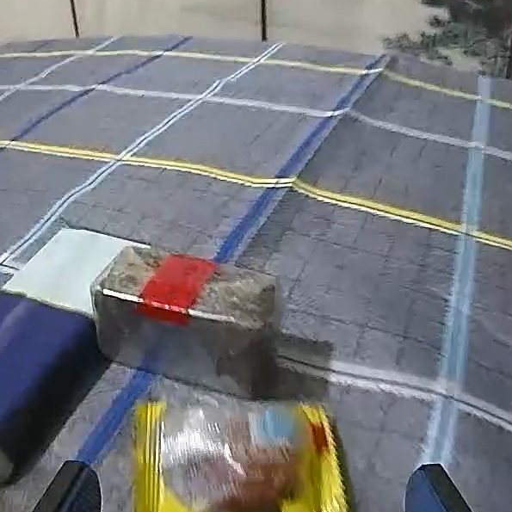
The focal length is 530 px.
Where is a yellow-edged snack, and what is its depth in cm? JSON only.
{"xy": [202, 459], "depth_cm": 13.7}
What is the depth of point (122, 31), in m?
1.078
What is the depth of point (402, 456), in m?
0.159
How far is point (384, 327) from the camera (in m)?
0.198
